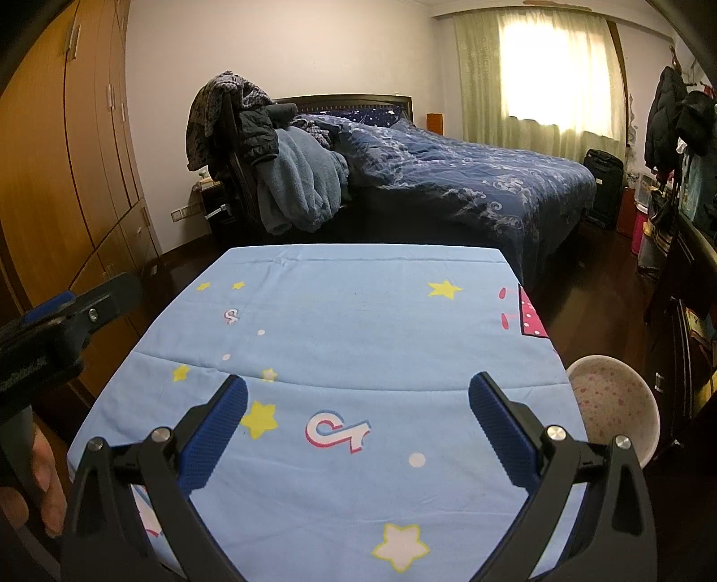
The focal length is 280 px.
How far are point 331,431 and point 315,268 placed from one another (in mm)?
296

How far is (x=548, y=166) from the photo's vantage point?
38.11 inches

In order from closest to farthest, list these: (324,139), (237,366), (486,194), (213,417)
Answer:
(213,417), (237,366), (486,194), (324,139)

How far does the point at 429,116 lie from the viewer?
2745 mm

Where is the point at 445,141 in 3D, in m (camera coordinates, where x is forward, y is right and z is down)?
(2.047, 0.747, -1.363)

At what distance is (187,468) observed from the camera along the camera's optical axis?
0.06 m

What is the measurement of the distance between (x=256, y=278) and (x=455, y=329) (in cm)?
32.9

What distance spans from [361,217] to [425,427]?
915mm

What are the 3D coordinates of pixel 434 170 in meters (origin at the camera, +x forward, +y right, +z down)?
(0.800, 0.243, -0.410)

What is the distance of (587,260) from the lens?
1.37 meters

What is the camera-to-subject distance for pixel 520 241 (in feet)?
1.94

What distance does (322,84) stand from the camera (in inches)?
79.13

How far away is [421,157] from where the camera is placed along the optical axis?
95.7 centimetres

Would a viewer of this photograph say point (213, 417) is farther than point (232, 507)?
No

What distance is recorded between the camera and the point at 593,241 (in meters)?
1.59

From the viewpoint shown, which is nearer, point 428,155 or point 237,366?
point 237,366

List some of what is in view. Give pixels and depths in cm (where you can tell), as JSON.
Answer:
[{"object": "speckled bin", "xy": [614, 399]}, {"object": "light blue cloth", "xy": [359, 323], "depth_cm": 33.4}, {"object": "table", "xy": [314, 269], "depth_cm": 45.5}]

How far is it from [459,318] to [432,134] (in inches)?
107.10
